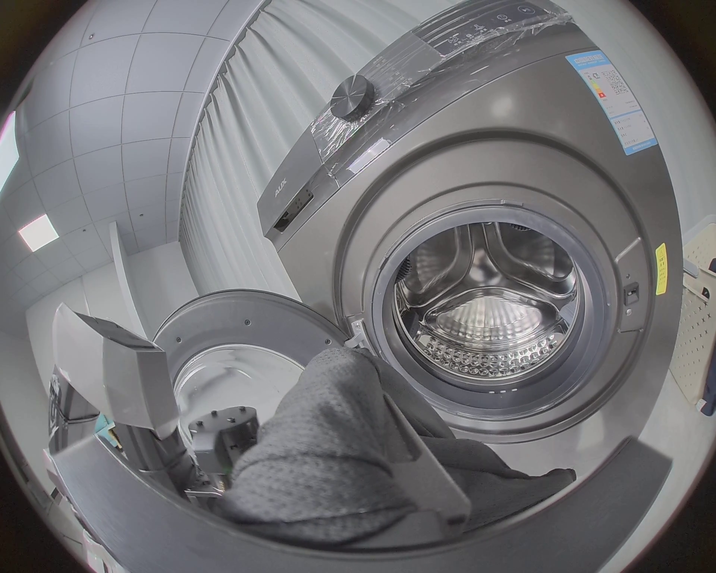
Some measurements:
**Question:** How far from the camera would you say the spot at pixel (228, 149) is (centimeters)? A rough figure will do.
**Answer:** 115cm

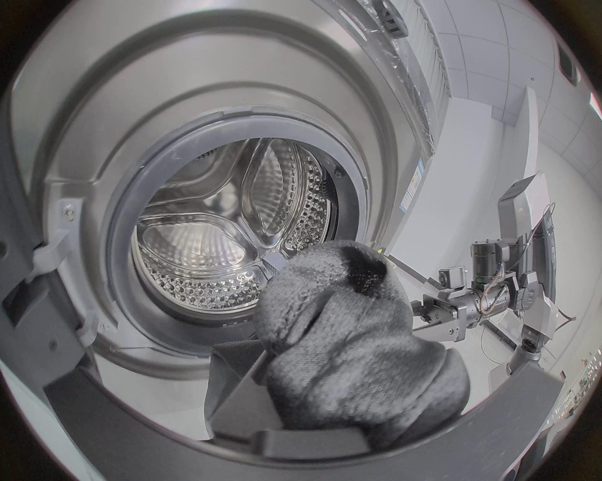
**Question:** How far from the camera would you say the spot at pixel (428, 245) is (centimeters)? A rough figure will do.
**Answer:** 191cm

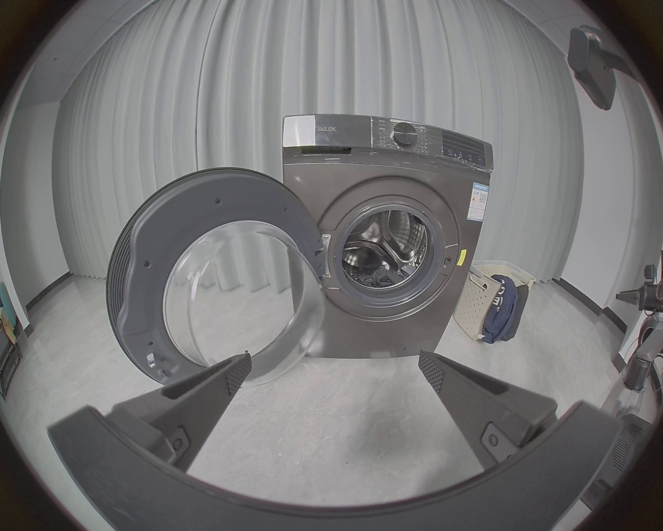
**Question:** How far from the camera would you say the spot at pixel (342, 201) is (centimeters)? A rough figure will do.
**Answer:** 44cm

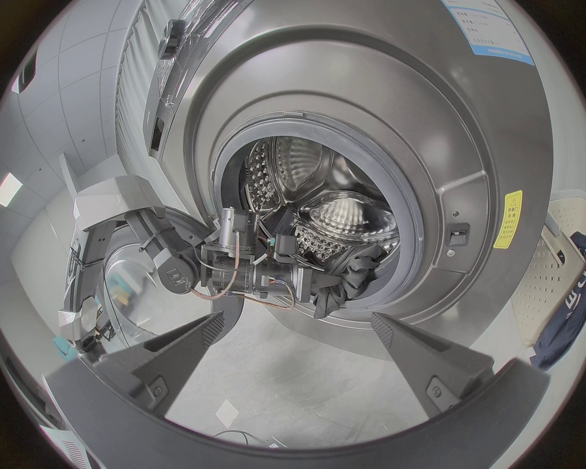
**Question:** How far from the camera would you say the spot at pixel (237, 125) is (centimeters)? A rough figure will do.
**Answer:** 15cm

